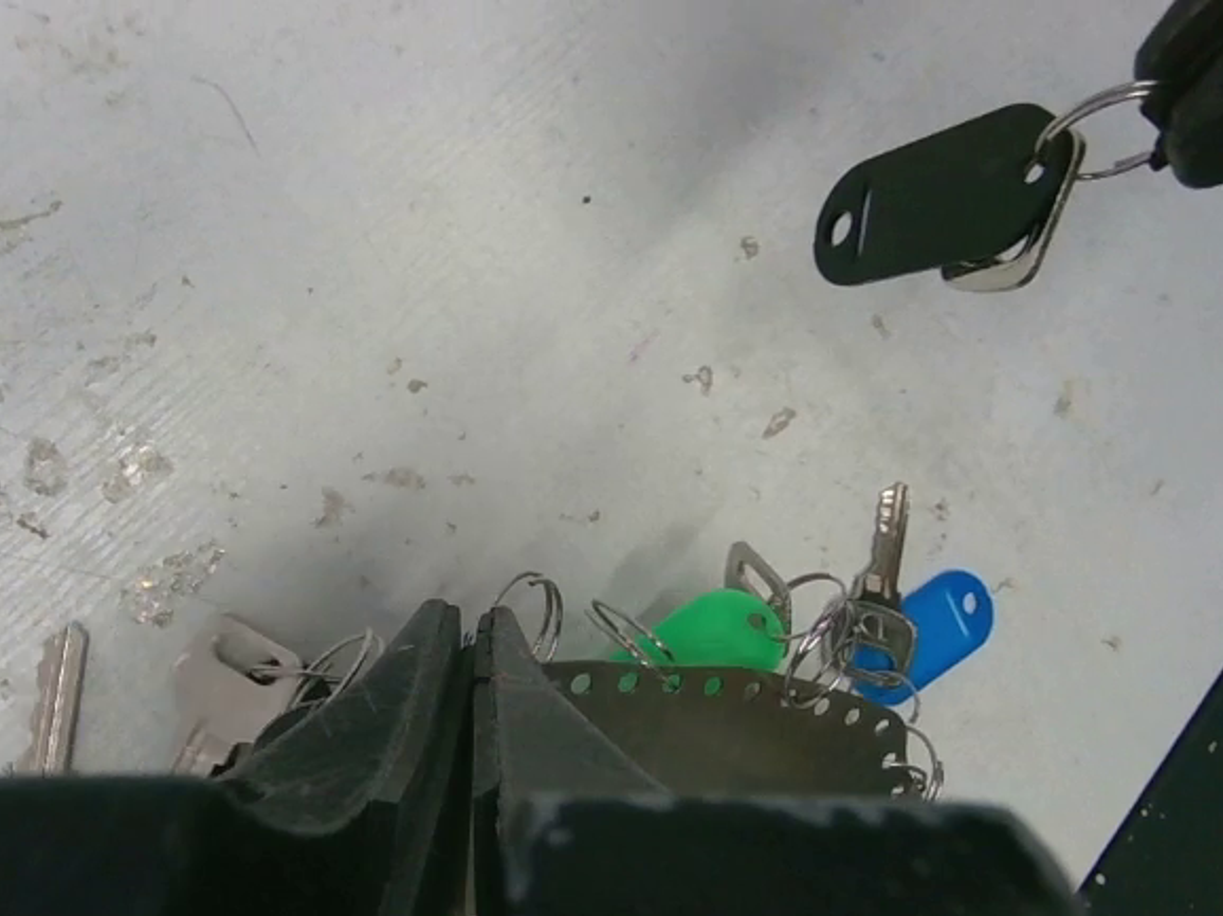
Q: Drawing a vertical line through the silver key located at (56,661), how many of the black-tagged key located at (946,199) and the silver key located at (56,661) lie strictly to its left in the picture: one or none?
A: None
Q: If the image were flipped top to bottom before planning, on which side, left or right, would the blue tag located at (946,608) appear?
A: Right
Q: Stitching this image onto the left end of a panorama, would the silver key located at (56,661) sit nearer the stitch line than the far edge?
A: No
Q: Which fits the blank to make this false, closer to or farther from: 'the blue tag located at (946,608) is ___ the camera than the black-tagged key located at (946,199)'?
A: Closer to
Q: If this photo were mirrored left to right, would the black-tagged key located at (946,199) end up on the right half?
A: No
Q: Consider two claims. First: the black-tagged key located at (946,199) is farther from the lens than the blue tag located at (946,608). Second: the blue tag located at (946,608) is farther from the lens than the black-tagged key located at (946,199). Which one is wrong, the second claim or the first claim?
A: The first claim
